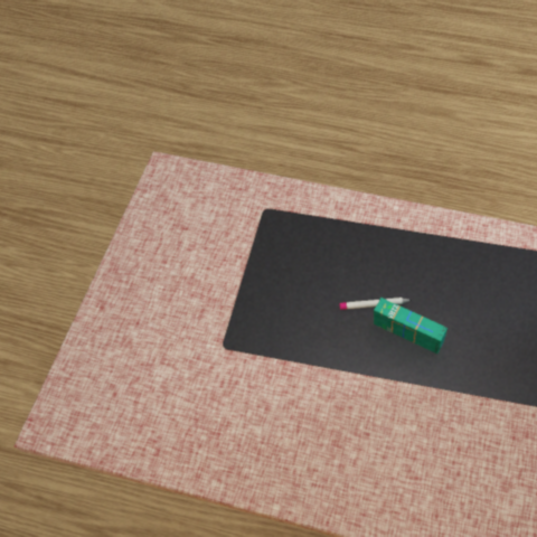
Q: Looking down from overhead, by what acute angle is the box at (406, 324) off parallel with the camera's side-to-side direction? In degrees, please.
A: 31
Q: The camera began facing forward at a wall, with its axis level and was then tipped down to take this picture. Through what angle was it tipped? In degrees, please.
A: 61
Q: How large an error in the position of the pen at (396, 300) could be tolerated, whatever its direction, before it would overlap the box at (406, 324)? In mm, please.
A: 8
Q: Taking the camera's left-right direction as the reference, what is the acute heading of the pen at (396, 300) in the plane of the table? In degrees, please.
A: 2
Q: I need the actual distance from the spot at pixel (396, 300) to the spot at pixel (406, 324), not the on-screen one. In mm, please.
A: 72
